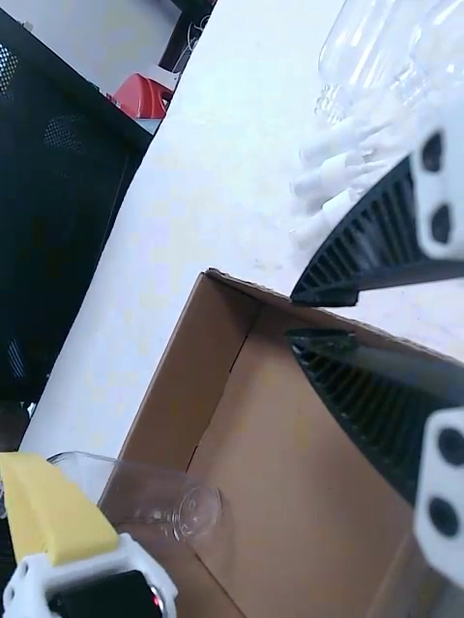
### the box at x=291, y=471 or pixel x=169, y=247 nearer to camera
box at x=291, y=471

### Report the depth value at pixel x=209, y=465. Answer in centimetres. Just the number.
25.9

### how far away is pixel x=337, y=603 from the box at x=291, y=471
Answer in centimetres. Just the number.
5.8

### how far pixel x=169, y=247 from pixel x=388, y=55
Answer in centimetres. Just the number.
20.6

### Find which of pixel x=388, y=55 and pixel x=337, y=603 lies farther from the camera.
pixel x=388, y=55

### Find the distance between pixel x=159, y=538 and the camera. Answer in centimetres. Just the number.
23.8

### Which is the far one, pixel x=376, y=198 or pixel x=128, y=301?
pixel x=128, y=301

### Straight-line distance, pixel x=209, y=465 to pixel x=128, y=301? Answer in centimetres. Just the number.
18.9

